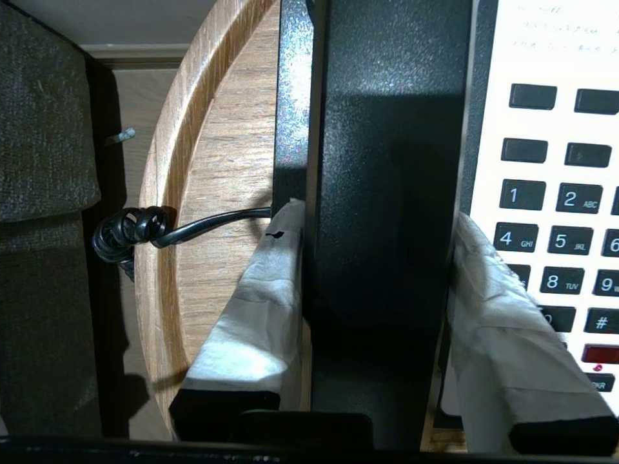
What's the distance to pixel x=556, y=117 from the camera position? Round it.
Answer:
13 cm
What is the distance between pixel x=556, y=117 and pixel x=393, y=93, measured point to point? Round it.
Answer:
7 cm
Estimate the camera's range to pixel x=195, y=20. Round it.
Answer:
61 cm
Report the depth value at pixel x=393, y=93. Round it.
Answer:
11 cm
